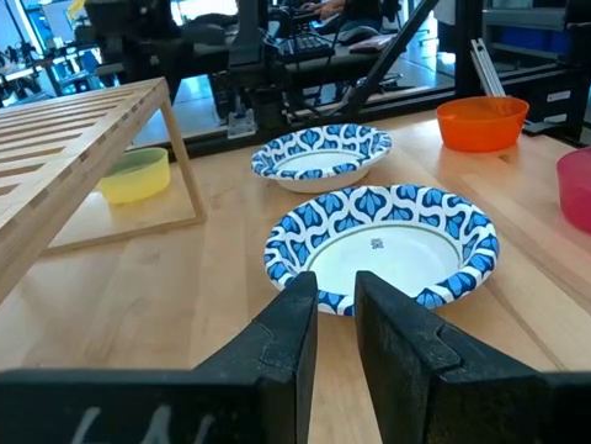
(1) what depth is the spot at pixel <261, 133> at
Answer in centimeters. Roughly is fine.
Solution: It's 69 cm away.
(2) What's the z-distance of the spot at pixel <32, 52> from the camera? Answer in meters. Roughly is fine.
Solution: Depth: 3.38 m.
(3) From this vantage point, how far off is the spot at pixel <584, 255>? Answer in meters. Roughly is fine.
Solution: It's about 0.32 m away.
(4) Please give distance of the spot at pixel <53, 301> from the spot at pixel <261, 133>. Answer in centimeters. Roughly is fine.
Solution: The distance is about 42 cm.
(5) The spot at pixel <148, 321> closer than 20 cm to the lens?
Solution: No
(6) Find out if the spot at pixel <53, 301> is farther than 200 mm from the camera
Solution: Yes
